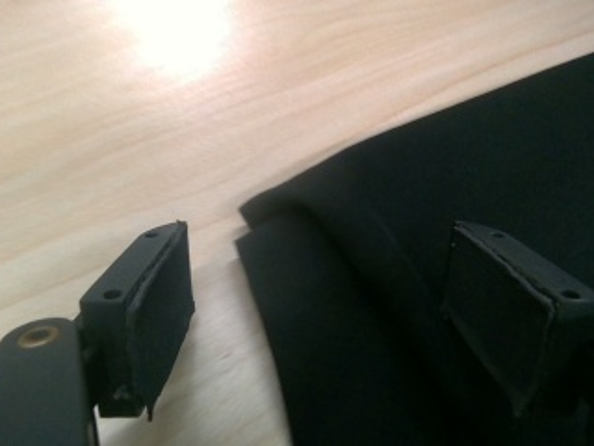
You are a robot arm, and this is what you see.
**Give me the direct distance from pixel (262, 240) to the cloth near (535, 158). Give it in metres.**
0.121 metres

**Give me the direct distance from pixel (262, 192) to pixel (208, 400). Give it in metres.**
0.066 metres

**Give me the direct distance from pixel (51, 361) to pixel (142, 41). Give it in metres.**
0.150 metres

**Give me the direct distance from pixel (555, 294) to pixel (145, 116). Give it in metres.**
0.138 metres

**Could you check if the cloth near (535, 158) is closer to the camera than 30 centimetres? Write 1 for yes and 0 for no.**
1

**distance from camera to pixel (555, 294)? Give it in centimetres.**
7.2 centimetres

